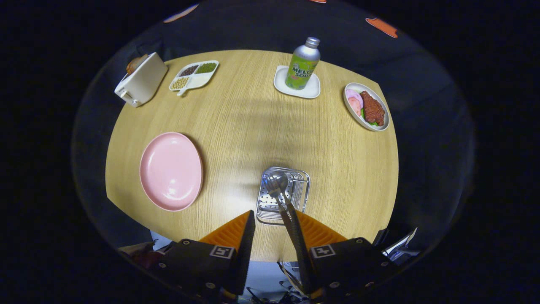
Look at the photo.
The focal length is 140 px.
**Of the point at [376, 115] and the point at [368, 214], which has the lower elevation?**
the point at [368, 214]

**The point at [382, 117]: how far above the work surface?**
1.2 inches

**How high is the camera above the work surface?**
11.4 inches

